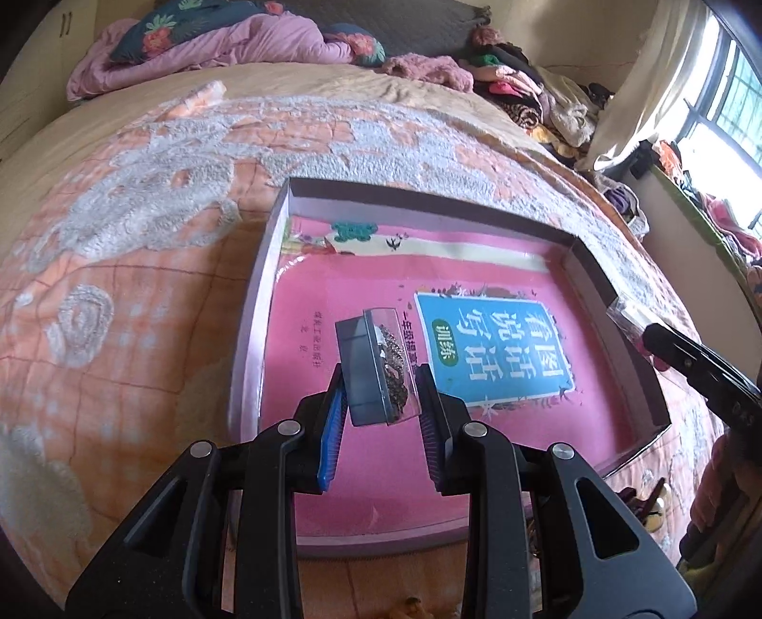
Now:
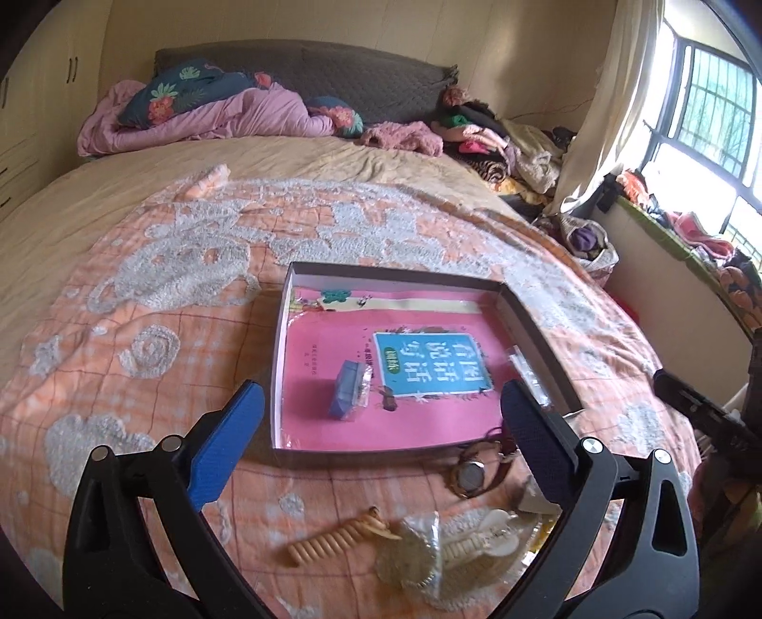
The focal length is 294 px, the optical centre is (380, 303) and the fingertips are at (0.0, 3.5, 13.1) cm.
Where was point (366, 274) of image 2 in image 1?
[400, 202]
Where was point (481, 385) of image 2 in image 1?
[561, 383]
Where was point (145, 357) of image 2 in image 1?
[74, 334]
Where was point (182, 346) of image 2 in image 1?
[115, 316]
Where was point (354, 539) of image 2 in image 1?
out of view
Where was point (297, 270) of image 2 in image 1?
[297, 190]
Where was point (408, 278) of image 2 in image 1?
[458, 212]
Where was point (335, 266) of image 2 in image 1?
[354, 187]
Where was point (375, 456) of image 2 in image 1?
[421, 542]
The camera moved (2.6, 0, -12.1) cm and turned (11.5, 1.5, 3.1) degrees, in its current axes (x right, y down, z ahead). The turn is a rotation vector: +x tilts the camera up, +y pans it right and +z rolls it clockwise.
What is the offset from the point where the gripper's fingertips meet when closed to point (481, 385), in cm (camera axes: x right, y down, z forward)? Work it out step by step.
Match in image 1: (561, 383)
Lens distortion: too large to triangulate
Estimated depth ≈ 29.2 cm
Right of the camera ≈ 10.7 cm
Down from the camera ≈ 8.7 cm
From the fingertips = (right, down, depth) − fingertips = (10.7, 8.7, 29.2) − (0.0, 3.5, 13.1) = (10.7, 5.2, 16.1) cm
Between the fingers? no
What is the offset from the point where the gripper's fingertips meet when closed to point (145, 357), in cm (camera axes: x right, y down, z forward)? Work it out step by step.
Match in image 1: (74, 334)
Lens distortion: too large to triangulate
Estimated depth ≈ 22.0 cm
Right of the camera ≈ -23.4 cm
Down from the camera ≈ 5.4 cm
From the fingertips = (right, down, depth) − fingertips = (-23.4, 5.4, 22.0) − (0.0, 3.5, 13.1) = (-23.4, 1.9, 8.9) cm
Between the fingers? no
